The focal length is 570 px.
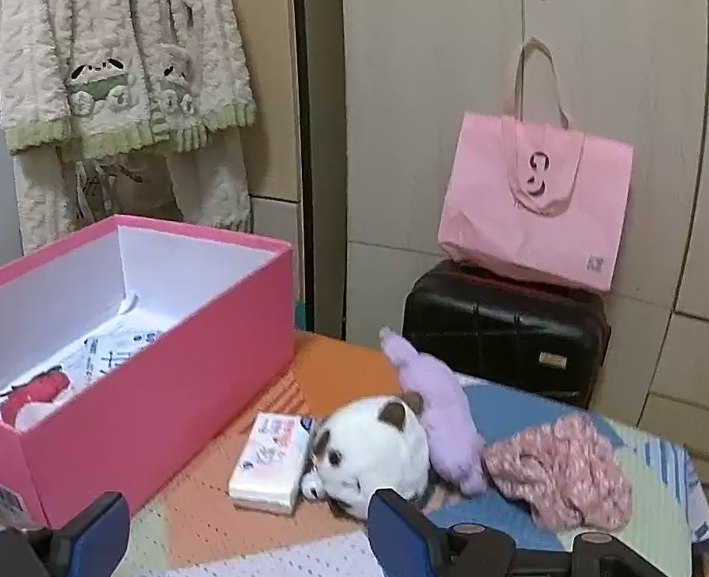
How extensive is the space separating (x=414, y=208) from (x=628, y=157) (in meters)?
0.451

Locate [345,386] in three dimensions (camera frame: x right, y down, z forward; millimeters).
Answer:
(-7, 83, 492)

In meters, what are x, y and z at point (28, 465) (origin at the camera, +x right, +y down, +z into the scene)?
(-0.161, 0.086, 0.247)

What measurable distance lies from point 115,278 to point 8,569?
1.746 ft

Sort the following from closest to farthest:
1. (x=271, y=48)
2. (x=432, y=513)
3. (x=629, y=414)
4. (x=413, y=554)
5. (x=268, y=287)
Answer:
(x=413, y=554) < (x=432, y=513) < (x=268, y=287) < (x=629, y=414) < (x=271, y=48)

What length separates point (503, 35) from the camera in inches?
38.69

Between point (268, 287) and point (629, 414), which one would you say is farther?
point (629, 414)

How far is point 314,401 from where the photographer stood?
46.9 centimetres

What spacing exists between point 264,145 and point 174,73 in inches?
12.36

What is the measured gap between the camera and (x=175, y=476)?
0.375 m

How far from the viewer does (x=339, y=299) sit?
4.628 ft

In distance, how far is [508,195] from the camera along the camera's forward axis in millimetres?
981

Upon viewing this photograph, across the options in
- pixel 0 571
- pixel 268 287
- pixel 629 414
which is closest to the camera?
pixel 0 571

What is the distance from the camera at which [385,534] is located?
12.7 centimetres

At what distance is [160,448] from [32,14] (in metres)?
0.903

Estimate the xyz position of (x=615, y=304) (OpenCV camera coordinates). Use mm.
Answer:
(523, 17, 1083)

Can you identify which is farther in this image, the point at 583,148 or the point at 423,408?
the point at 583,148

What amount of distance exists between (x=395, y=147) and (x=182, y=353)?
2.866ft

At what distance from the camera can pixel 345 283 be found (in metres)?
1.401

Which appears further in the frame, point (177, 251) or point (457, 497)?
point (177, 251)

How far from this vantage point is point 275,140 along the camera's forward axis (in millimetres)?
1368

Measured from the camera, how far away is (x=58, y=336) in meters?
0.500

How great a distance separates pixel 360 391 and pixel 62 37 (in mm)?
878
